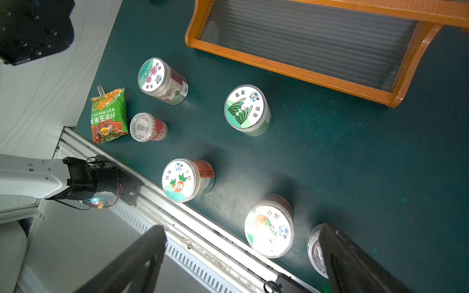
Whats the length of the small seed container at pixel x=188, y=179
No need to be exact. Probably 12 cm.
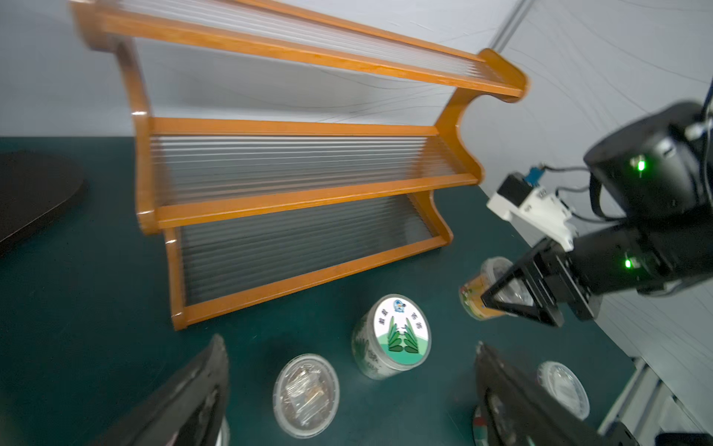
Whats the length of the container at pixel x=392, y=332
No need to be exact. Probably 11 cm.
